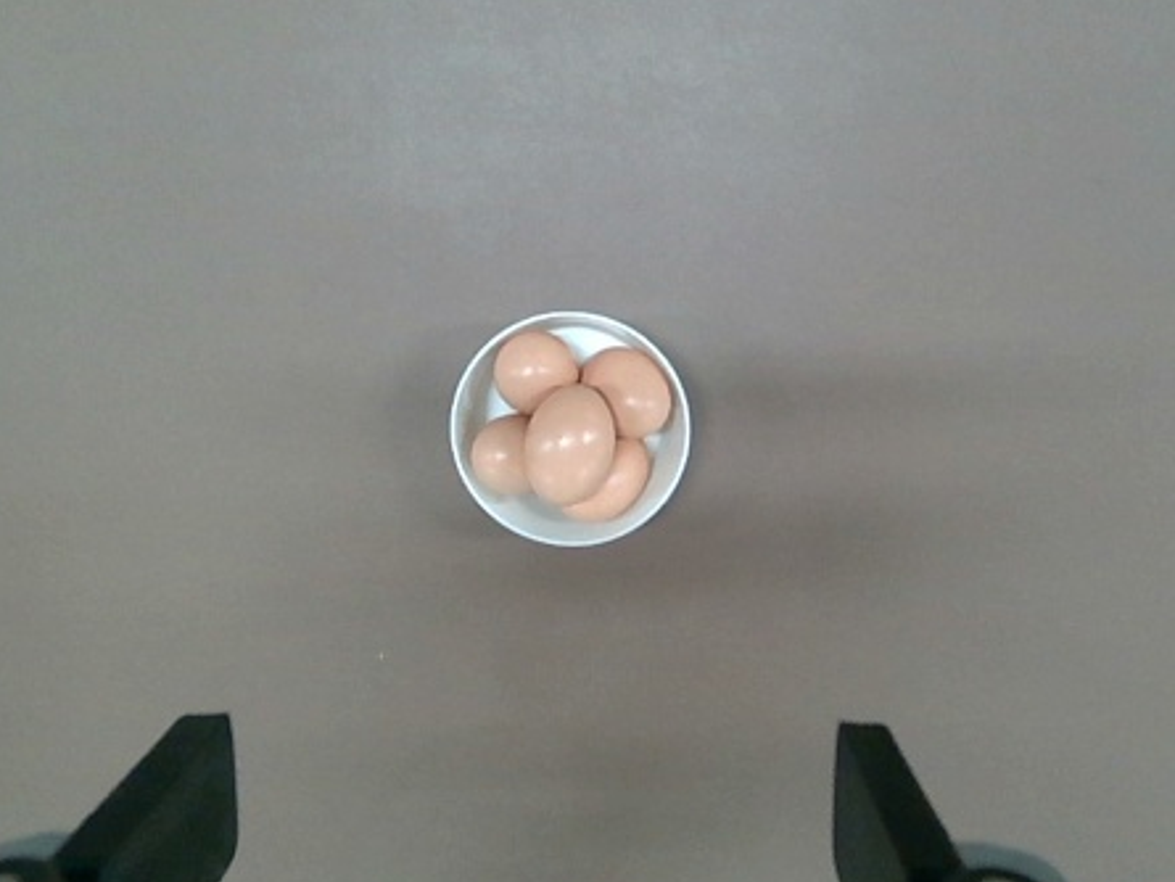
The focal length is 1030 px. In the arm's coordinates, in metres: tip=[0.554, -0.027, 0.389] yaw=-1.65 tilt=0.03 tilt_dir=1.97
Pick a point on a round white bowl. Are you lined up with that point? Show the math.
Round white bowl: at (590, 334)
Going straight down, the gripper lands at: (603, 404)
Offset right in the image ≈ -0.008 m
Offset up in the image ≈ 0.029 m
Image right, in the arm's axes = (cos(yaw), sin(yaw)) = (cos(-1.65), sin(-1.65)) = (-0.079, -0.997)
Image up, in the arm's axes = (-sin(yaw), cos(yaw)) = (0.997, -0.079)
Move = offset right × image right + offset up × image up = -0.008 × (-0.079, -0.997) + 0.029 × (0.997, -0.079) = (0.030, 0.006) m
Target = tip + move = (0.554, -0.027) + (0.030, 0.006) = (0.584, -0.021) m
Distance to move = √(0.030² + 0.006²) = 0.031 m
Lined up (within 0.02 m)? 0.031 ≥ 0.02, so no
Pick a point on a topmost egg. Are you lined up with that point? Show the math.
Topmost egg: at (532, 365)
Going straight down, the gripper lands at: (603, 404)
Offset right in the image ≈ -0.034 m
Offset up in the image ≈ 0.017 m
Image right, in the arm's axes = (cos(yaw), sin(yaw)) = (cos(-1.65), sin(-1.65)) = (-0.079, -0.997)
Image up, in the arm's axes = (-sin(yaw), cos(yaw)) = (0.997, -0.079)
Move = offset right × image right + offset up × image up = -0.034 × (-0.079, -0.997) + 0.017 × (0.997, -0.079) = (0.020, 0.033) m
Target = tip + move = (0.554, -0.027) + (0.020, 0.033) = (0.574, 0.006) m
Distance to move = √(0.020² + 0.033²) = 0.039 m
Lined up (within 0.02 m)? 0.039 ≥ 0.02, so no
